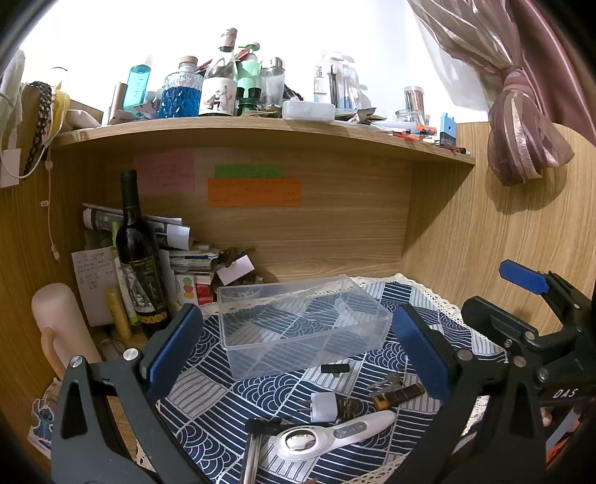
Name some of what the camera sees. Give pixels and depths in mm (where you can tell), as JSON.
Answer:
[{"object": "pale pink mug", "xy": [60, 328]}, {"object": "white plug adapter", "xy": [324, 406], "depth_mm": 207}, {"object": "white handheld magnifier", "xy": [328, 436], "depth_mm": 175}, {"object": "blue wave-patterned cloth", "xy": [209, 395], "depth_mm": 237}, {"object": "dark wine bottle", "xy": [140, 260], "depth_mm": 274}, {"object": "clear plastic divided box", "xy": [304, 328]}]

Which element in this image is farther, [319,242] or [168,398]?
[319,242]

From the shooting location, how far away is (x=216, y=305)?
0.41 m

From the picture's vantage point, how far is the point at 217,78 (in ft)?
0.79

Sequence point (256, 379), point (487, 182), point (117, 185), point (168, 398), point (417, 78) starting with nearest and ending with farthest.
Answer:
point (168, 398), point (256, 379), point (487, 182), point (117, 185), point (417, 78)

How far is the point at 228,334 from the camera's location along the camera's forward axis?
0.36 m

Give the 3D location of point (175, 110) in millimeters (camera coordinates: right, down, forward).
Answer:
(-163, -174, 240)

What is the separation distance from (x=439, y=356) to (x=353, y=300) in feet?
1.25

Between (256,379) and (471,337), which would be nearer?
(256,379)

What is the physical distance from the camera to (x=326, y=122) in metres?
0.26

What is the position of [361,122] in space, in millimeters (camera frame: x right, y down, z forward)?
(92, -170, 291)

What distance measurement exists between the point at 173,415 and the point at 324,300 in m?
0.38

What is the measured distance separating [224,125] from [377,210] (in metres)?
0.45

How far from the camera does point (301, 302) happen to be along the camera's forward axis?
0.48 metres

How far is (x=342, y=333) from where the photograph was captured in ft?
0.98

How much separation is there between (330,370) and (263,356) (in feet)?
0.35

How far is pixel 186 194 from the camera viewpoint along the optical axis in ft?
1.44

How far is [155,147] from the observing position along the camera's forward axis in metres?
0.37
